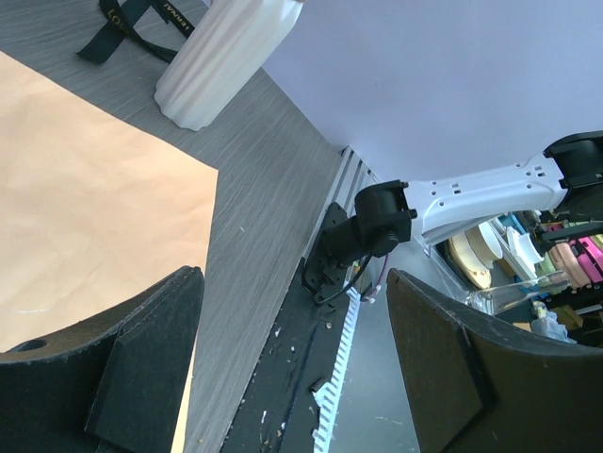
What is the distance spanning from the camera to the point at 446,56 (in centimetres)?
65.2

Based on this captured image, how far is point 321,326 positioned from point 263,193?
0.205 metres

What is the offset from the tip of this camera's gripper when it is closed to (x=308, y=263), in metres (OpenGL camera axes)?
(0.012, -0.032, -0.383)

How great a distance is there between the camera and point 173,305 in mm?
112

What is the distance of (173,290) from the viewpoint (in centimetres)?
11.2

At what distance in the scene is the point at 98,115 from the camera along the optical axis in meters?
0.397

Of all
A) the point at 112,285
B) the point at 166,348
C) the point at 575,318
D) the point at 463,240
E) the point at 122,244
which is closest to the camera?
the point at 166,348

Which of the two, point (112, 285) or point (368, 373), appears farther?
point (368, 373)

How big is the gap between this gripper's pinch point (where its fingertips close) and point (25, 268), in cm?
26.0

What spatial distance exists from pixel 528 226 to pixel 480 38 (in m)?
0.972

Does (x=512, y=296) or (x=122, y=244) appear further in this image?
(x=512, y=296)

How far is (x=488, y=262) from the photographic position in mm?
904

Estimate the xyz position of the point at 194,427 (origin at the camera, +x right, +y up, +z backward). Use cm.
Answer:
(-9.7, -17.9, -32.9)

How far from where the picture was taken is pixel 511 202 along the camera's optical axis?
47.4cm

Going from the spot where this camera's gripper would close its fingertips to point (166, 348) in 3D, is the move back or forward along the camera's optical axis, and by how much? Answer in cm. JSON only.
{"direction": "back", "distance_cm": 4.3}

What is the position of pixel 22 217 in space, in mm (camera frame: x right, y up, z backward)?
(-234, 9, -305)

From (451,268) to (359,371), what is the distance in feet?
1.665

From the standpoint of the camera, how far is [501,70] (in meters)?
0.650

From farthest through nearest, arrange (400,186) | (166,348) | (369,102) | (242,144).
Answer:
(369,102) → (242,144) → (400,186) → (166,348)

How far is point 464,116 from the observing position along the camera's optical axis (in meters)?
0.719

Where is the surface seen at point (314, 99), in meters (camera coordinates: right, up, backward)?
(0.024, 0.261, -0.751)

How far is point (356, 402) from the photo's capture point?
485 millimetres

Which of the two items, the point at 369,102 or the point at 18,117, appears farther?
the point at 369,102

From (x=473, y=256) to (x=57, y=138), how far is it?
868 millimetres

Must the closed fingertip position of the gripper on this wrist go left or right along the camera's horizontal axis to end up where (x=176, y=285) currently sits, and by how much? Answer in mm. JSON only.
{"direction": "left", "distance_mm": 36}

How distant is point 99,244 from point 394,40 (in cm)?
58.6

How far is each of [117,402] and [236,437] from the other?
320 mm
